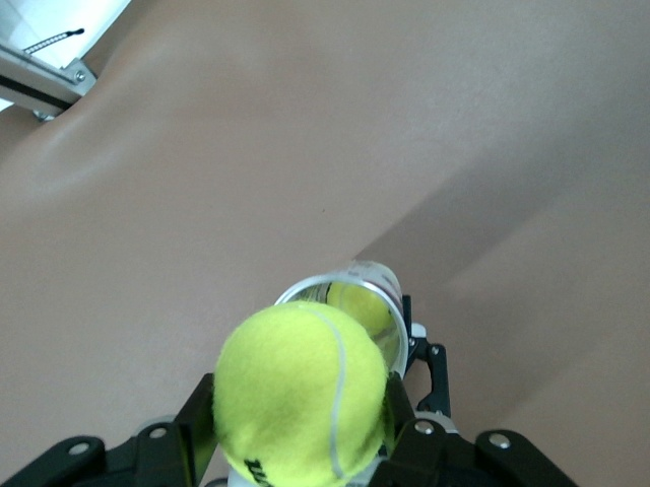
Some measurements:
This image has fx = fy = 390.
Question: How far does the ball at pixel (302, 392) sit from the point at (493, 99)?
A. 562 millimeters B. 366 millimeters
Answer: B

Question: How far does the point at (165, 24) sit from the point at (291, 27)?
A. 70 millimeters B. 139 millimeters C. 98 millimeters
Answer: B

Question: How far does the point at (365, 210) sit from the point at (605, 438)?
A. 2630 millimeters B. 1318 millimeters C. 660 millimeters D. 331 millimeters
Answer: D

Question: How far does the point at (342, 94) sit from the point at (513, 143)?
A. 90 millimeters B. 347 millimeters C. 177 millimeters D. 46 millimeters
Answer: C

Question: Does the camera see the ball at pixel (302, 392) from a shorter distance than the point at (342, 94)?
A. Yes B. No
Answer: A

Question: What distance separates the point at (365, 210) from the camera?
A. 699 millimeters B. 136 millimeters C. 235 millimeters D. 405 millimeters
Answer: D

